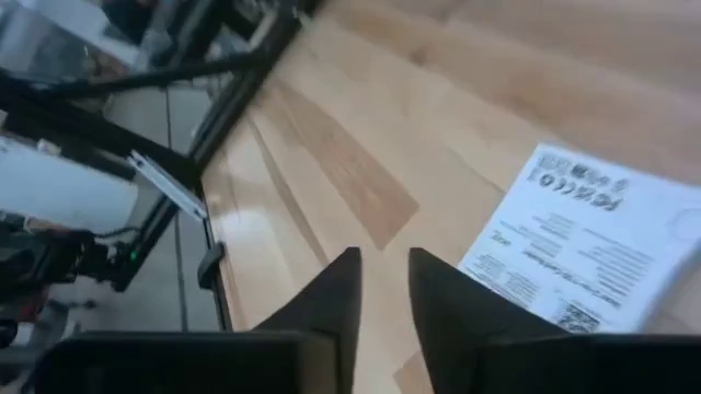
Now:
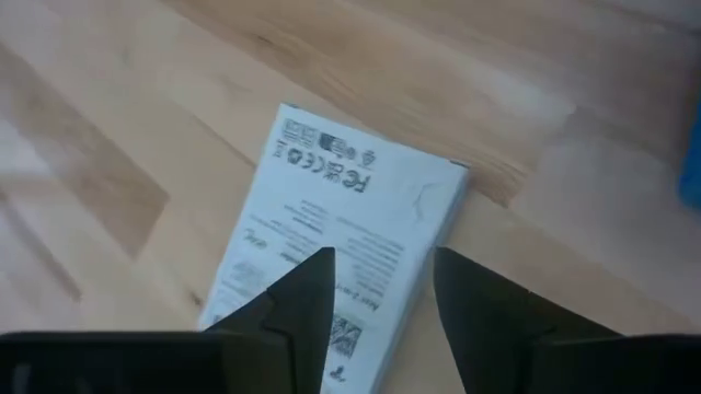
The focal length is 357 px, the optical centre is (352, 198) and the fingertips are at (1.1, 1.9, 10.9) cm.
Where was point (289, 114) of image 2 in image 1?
[547, 150]
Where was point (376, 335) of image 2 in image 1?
[614, 329]
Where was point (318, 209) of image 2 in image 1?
[565, 221]
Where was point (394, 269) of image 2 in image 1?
[641, 275]
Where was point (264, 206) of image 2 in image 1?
[513, 215]
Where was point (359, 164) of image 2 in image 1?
[612, 189]
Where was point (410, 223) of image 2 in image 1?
[662, 240]
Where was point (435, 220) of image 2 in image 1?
[692, 240]
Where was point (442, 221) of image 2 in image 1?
[699, 242]
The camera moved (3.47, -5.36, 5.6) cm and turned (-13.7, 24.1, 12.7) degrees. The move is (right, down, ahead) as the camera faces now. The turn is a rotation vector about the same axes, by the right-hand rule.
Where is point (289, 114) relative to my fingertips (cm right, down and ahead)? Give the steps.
Same point in image 1: (547, 150)
Lens distortion: small
Without the rotation = (547, 150) rotated by (13.7, -24.1, -12.7) degrees = (365, 45)
Shift in x = 365 - 289 = 76 px
Pixels from centre = 365 - 352 = 13 px
Depth = (focal length * move right - pixels from centre * move ahead) / shift = (357 * 3.47 - 13 * 5.6) / 76 = (1238.79 - 72.8) / 76 = 1165.99 / 76 = 15.3 cm
Right of the camera = (x - centre x) * depth / focal length = (289 - 352) * 15.3 / 357 = -2.7 cm
Down from the camera = (y - centre y) * depth / focal length = (114 - 198) * 15.3 / 357 = -3.6 cm
Offset = (right, down, depth) - fingertips = (-2.7, -3.6, 15.3) - (1.1, 1.9, 10.9) = (-3.8, -5.5, 4.4) cm
Between the fingers? no
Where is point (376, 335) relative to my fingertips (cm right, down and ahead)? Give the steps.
Same point in image 1: (614, 329)
Lens distortion: small
Without the rotation = (614, 329) rotated by (13.7, -24.1, -12.7) degrees = (433, 191)
Shift in y = 191 - 335 = -144 px
Pixels from centre = 191 - 198 = -7 px
Depth = (focal length * move down - pixels from centre * move ahead) / shift = (357 * (-5.36) - (-7) * 5.6) / (-144) = (-1913.52 - (-39.2)) / (-144) = -1874.32 / (-144) = 13.0 cm
Right of the camera = (x - centre x) * depth / focal length = (376 - 352) * 13.0 / 357 = 0.9 cm
Down from the camera = (y - centre y) * depth / focal length = (335 - 198) * 13.0 / 357 = 5.0 cm
Offset = (right, down, depth) - fingertips = (0.9, 5.0, 13.0) - (1.1, 1.9, 10.9) = (-0.2, 3.1, 2.1) cm
Between the fingers? no
